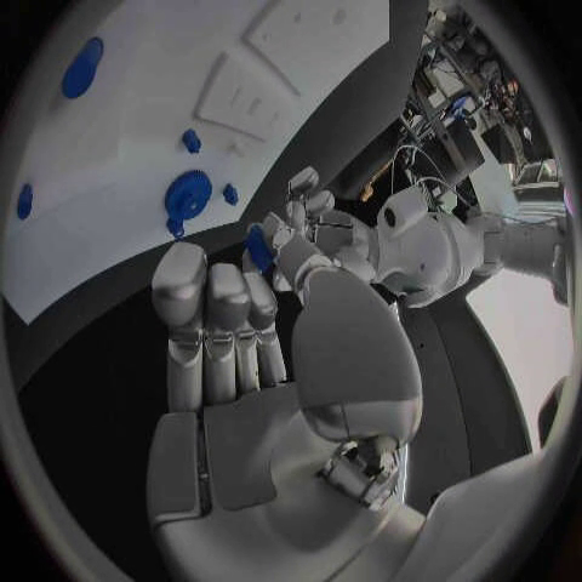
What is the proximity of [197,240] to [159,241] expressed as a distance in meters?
0.089

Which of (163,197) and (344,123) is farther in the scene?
(344,123)

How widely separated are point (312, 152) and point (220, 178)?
0.212 meters

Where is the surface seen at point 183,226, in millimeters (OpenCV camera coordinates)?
(-149, -74, 203)

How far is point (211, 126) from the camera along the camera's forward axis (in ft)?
0.371

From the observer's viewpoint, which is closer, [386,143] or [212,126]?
[212,126]

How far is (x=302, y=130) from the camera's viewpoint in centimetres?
21.5

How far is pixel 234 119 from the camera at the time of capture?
4.83 inches

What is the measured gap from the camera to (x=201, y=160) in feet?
0.460

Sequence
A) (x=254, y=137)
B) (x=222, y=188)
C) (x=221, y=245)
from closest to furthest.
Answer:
(x=254, y=137) < (x=222, y=188) < (x=221, y=245)

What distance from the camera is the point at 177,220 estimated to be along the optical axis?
0.164 metres

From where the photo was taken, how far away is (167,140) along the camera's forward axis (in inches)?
3.66

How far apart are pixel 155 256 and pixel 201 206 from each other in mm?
113

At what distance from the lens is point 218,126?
0.119m

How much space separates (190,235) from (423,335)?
224.0 centimetres

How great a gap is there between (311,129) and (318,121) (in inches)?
0.65

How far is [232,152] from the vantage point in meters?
0.161

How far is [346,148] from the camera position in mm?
373

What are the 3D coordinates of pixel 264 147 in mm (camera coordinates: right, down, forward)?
(-28, -157, 190)

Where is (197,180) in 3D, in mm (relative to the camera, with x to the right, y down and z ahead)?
(-94, -94, 143)

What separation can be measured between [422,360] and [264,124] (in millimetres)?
2108

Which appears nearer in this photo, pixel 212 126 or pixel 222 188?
pixel 212 126

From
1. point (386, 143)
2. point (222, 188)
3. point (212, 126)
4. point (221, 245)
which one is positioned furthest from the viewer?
point (386, 143)
